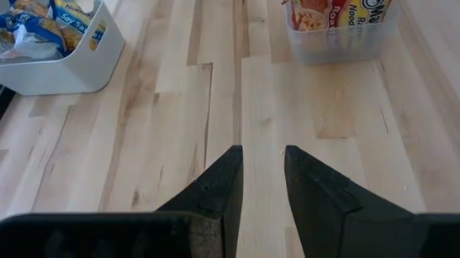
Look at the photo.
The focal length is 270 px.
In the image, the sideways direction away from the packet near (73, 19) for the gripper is right.
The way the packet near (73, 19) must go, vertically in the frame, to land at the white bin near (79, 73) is down.
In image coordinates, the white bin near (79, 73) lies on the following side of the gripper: left.
